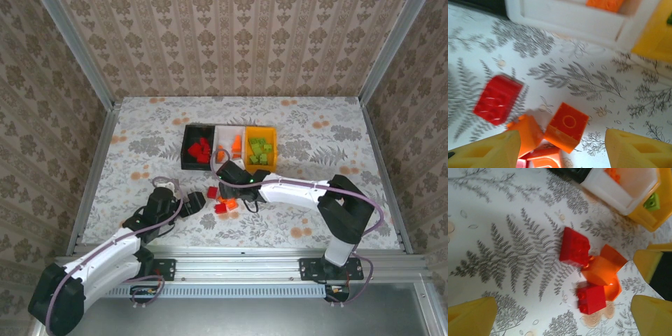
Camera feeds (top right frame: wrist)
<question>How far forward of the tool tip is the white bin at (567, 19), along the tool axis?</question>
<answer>6.2 cm.</answer>
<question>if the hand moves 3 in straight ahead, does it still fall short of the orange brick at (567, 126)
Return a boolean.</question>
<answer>False</answer>
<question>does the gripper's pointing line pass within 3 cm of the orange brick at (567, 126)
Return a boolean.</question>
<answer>True</answer>
